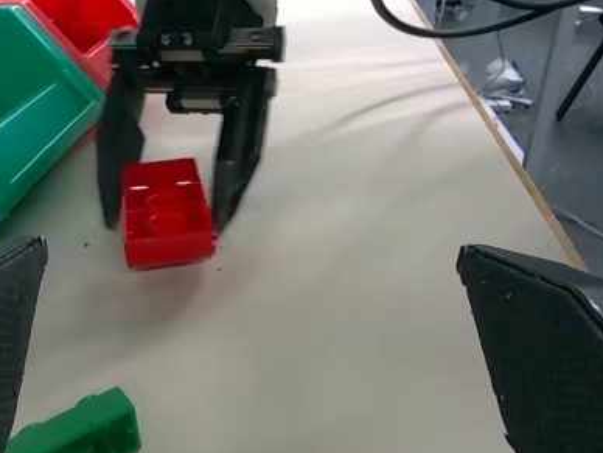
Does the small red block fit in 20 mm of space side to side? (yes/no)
No.

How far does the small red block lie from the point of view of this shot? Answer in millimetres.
It's roughly 222 mm from the lens.

